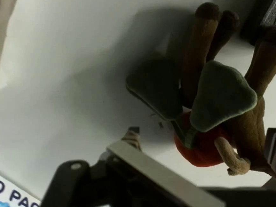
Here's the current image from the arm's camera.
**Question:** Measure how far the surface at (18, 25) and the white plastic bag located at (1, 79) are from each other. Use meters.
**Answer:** 0.069 meters.

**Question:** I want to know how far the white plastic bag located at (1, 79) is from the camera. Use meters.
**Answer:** 0.298 meters.

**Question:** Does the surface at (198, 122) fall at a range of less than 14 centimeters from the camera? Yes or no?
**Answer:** No.

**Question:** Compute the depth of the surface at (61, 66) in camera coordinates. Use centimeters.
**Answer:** 30.3 centimeters.

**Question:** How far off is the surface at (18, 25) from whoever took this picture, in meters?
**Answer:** 0.277 meters.

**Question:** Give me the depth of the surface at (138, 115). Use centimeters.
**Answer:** 33.9 centimeters.

